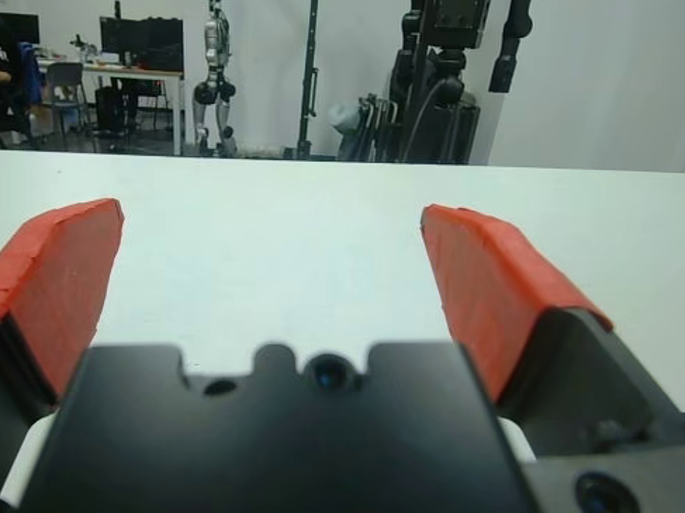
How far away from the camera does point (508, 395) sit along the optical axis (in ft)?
0.305

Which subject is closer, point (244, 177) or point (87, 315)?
point (87, 315)

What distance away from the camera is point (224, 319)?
261 millimetres

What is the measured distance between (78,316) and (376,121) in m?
2.382

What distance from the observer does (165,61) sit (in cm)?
283.5

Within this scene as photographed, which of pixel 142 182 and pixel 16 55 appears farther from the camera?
pixel 16 55

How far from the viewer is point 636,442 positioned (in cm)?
6.6

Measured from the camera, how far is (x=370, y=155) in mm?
2419

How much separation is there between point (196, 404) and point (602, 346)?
6.4 centimetres

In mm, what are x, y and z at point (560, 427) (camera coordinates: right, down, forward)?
(39, 31, 83)

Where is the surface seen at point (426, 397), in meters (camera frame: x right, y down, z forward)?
(0.010, 0.018, 0.056)

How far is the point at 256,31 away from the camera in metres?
2.491

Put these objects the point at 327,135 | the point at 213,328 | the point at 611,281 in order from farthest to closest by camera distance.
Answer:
the point at 327,135, the point at 611,281, the point at 213,328

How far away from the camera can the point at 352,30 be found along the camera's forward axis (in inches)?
102.21

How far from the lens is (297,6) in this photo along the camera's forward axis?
2.439 meters

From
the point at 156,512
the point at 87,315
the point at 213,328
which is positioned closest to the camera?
the point at 156,512

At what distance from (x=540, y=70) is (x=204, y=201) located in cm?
219.3

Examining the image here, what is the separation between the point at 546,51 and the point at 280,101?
1.435 m

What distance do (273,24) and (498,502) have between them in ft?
9.336

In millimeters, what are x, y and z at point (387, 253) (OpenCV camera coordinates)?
(39, -3, 389)

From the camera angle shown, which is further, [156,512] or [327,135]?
[327,135]

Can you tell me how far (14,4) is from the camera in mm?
3573

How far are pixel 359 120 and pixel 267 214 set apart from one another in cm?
213.9
